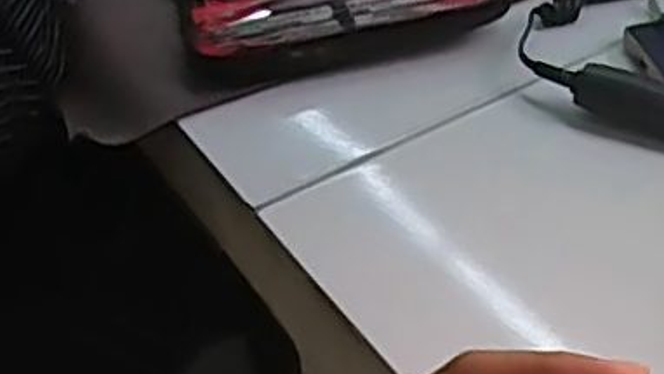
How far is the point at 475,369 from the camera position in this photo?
233mm

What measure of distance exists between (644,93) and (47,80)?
37.4 centimetres

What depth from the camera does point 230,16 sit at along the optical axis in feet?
2.09

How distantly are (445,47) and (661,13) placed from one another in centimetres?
13.8

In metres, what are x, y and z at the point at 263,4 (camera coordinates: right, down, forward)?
(-0.044, -0.117, 0.643)

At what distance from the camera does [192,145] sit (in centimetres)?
56.4

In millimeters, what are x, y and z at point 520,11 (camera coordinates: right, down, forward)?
(118, -110, 617)

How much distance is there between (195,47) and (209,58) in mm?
13

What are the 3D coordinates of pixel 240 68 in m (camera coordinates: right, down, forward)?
(-0.054, -0.070, 0.594)

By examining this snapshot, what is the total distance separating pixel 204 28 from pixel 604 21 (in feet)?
0.82

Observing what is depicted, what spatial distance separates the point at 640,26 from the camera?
0.59 meters

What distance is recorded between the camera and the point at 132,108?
22.92 inches

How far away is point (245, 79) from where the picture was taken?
1.943 feet

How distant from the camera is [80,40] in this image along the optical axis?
2.114ft

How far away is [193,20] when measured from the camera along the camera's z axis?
636 millimetres

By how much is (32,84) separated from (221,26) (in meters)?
0.13

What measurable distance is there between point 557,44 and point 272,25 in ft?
0.58

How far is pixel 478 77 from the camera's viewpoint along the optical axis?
0.60 meters
